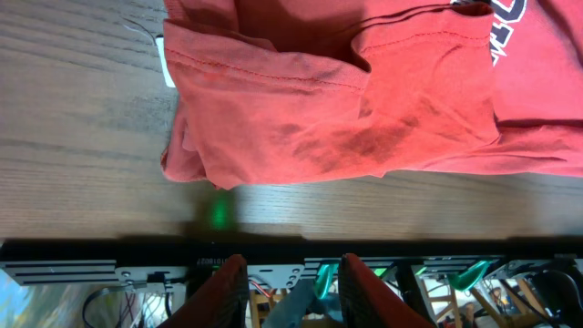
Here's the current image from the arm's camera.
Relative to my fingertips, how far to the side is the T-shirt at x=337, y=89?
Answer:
Estimate: 2.4cm to the right.
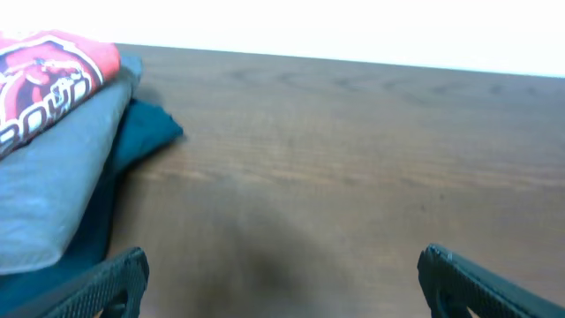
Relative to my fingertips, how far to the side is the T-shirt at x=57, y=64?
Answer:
Estimate: 19.0cm to the left.
